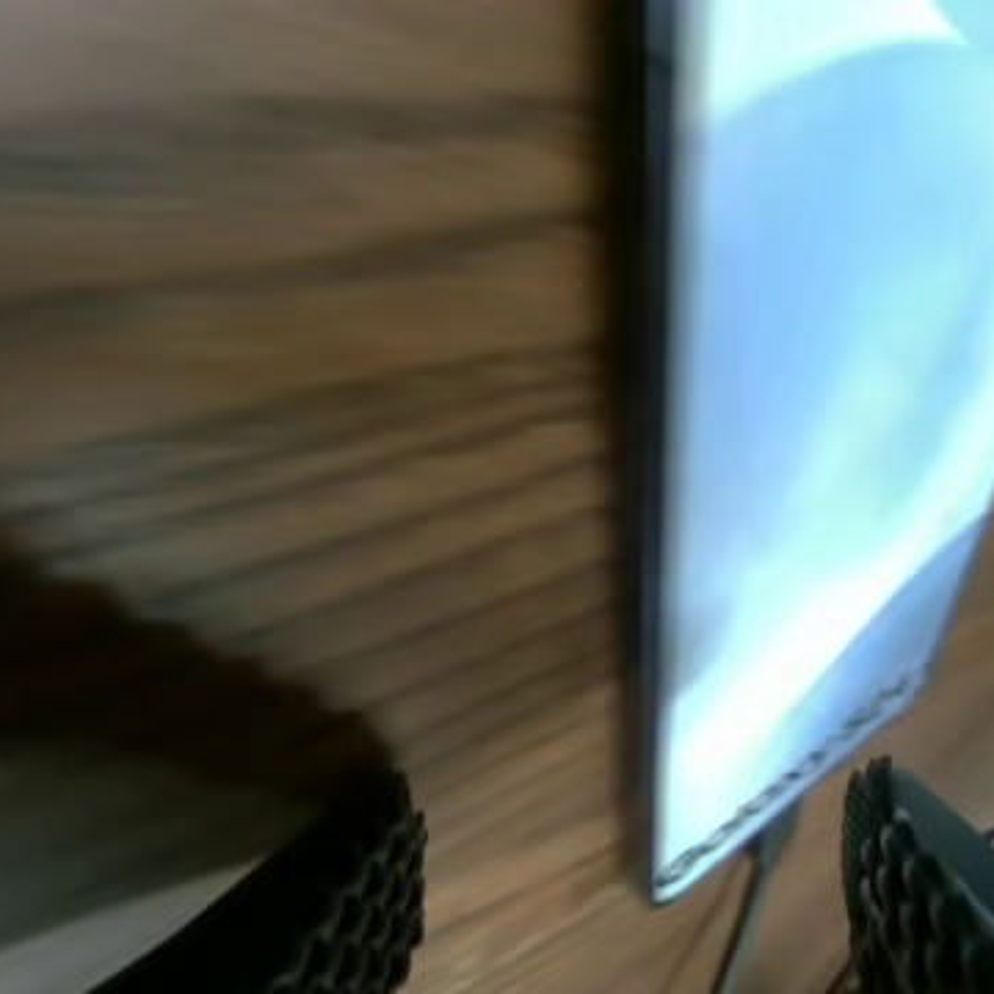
In gripper coordinates, the offset from the fingertips to the phone is 2 cm right, 7 cm up and 1 cm forward.
